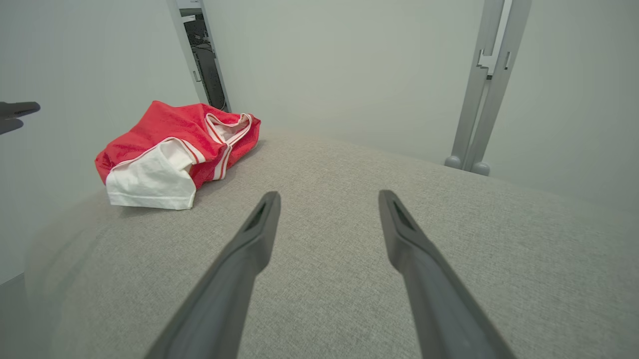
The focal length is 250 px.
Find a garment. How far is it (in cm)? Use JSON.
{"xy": [138, 173], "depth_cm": 32.6}
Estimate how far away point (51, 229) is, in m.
0.35
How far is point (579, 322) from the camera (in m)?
0.18
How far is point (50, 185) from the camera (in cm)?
55.8
